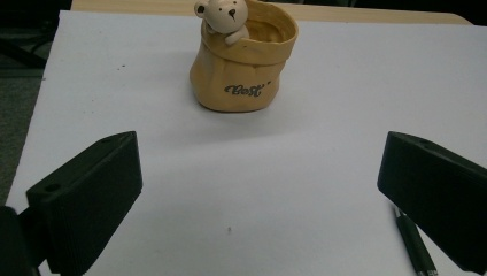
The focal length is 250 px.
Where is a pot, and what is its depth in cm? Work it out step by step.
Location: (245, 59)
Edges: (198, 53), (287, 59)
Size in the image = sqrt((287 - 198)**2 + (59 - 53)**2) = 89 px
Actual size ~ 7.4 cm
Distance = focal length * actual size / size in the image = 250 * 7.4 / 89 = 20.8 cm
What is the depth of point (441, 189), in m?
0.073
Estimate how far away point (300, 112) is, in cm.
25.8
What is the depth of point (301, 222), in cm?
18.4
